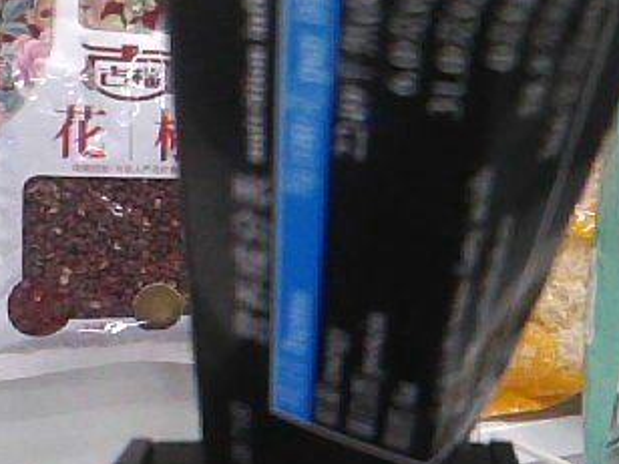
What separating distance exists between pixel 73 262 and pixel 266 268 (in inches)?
15.36

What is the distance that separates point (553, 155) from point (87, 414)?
1.724ft

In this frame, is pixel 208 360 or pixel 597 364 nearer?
pixel 208 360

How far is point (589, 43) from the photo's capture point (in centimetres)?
5.6

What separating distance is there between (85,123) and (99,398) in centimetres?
18.6

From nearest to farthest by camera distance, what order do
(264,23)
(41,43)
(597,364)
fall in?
(264,23) → (597,364) → (41,43)

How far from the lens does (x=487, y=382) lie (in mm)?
71

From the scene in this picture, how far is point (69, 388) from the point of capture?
21.58 inches

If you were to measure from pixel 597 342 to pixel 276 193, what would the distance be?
26.1 cm

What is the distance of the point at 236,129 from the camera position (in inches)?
2.43

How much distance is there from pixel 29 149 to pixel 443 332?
391 mm

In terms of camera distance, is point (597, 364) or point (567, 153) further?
point (597, 364)

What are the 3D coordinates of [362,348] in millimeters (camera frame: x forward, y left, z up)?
(65, -4, -8)

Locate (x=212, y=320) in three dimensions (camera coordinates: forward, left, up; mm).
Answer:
(71, 7, -6)

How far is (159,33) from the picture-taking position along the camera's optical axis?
447mm

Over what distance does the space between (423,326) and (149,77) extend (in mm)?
399

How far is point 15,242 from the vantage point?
43.1cm

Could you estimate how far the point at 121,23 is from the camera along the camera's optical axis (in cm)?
44.1

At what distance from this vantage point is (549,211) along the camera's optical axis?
0.209 ft

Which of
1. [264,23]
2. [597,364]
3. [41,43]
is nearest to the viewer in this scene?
[264,23]

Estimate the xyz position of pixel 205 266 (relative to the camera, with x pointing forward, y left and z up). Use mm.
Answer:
(69, 7, -2)

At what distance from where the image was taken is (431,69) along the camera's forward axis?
0.055 meters

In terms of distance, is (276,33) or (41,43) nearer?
(276,33)
